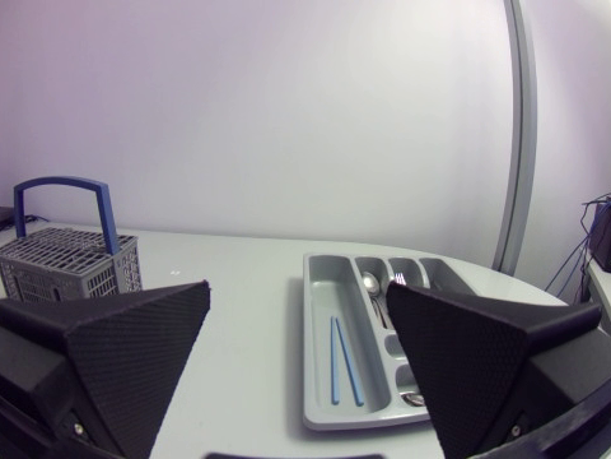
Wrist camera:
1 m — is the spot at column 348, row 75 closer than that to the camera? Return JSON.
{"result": true}
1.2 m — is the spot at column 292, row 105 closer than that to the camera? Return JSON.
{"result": true}
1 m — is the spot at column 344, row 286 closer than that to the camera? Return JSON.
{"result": true}
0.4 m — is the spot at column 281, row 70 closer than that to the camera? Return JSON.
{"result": false}
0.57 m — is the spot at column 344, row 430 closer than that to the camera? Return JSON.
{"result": true}
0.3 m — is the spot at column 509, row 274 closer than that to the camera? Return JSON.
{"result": false}
